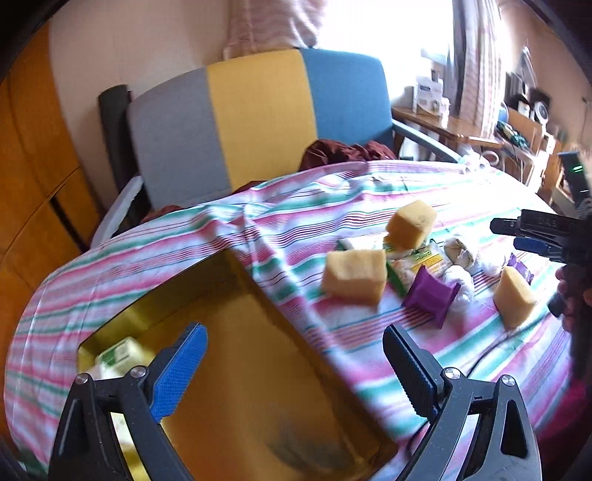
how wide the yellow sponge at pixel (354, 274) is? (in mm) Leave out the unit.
64
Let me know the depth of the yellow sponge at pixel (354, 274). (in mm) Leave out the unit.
223
